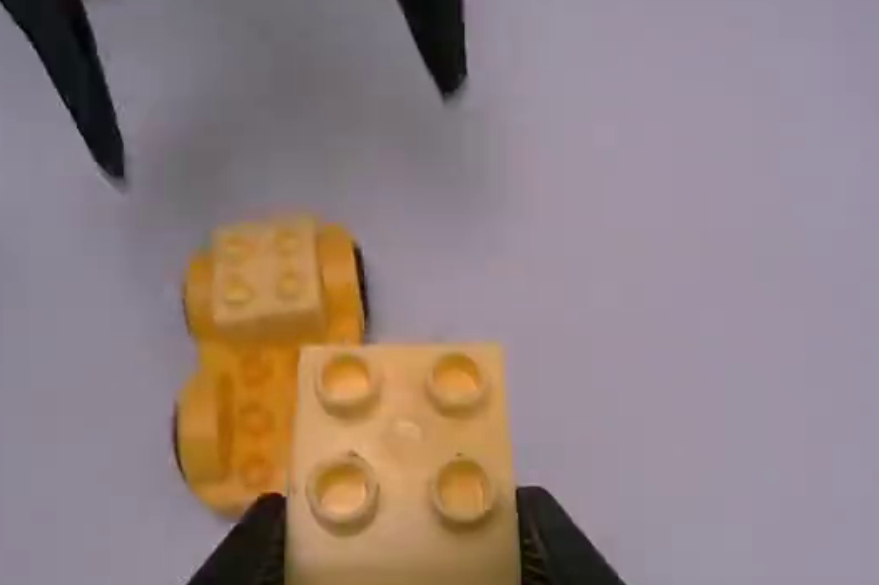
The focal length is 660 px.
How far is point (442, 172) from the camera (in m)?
0.271
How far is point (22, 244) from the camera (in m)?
0.258
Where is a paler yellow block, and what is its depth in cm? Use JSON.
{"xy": [401, 534], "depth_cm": 8.7}
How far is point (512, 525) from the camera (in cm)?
8.7
